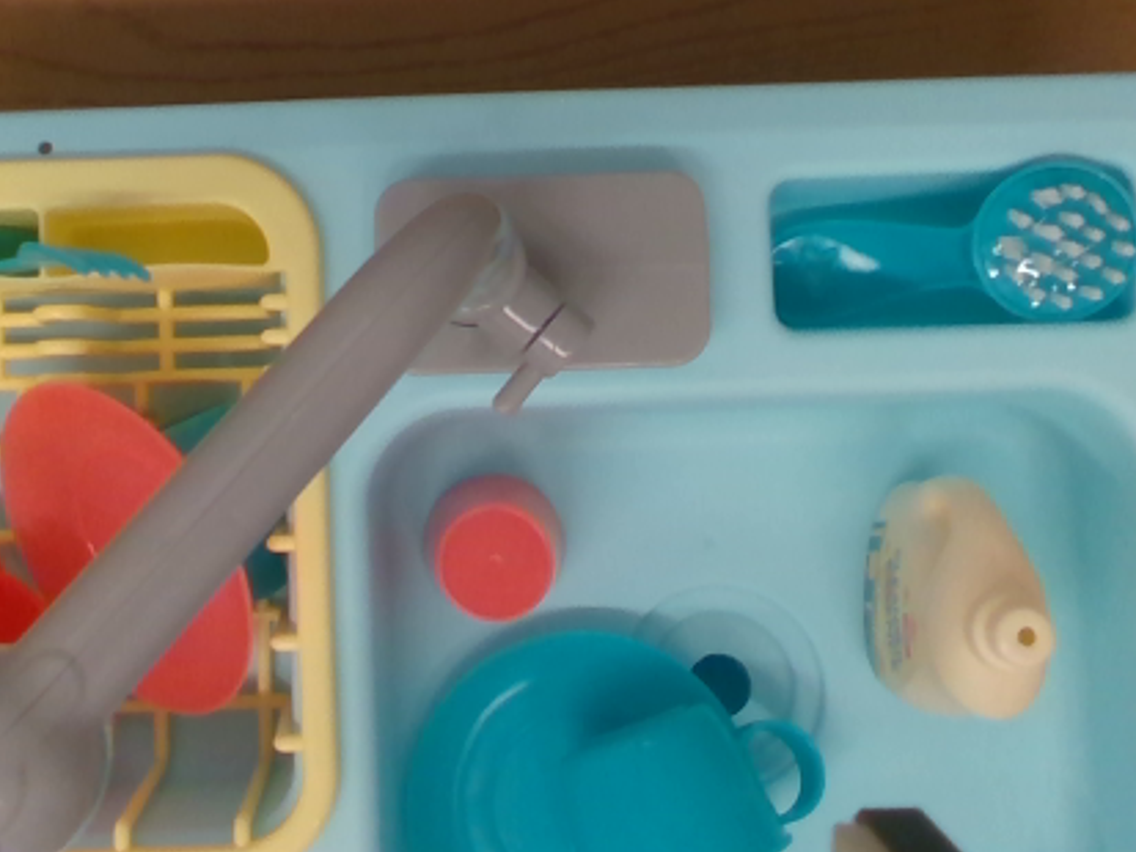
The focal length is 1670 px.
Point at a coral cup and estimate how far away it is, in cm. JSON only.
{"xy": [499, 548], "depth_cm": 43.3}
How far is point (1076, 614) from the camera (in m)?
0.474
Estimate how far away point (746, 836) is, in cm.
42.7
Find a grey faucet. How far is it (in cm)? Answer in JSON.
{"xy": [207, 512], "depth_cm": 25.5}
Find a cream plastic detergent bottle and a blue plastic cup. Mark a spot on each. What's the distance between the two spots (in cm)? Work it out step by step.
Cream plastic detergent bottle: at (955, 595), depth ~ 40.7 cm
Blue plastic cup: at (675, 798), depth ~ 43.3 cm
Offset in the image plane ~ 8.5 cm
Depth offset = 43.3 - 40.7 = 2.6 cm
Total distance = sqrt(offset in the image plane**2 + depth offset**2) = sqrt(8.5**2 + 2.6**2) = 8.9 cm
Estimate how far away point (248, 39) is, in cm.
53.6
